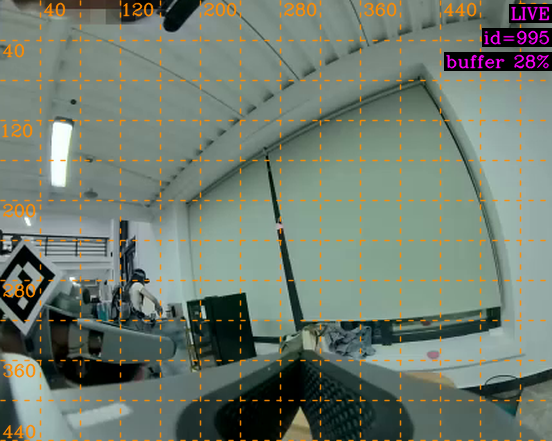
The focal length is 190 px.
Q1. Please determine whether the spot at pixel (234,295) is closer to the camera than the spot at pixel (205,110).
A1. yes

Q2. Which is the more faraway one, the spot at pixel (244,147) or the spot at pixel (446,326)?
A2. the spot at pixel (244,147)

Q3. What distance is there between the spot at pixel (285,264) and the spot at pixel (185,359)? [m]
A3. 1.83 m

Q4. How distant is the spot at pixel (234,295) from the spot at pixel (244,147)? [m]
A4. 1.58 m

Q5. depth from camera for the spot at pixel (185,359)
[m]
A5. 2.01 m

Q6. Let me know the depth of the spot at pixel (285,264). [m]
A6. 1.88 m

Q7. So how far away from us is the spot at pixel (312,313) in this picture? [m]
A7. 1.66 m

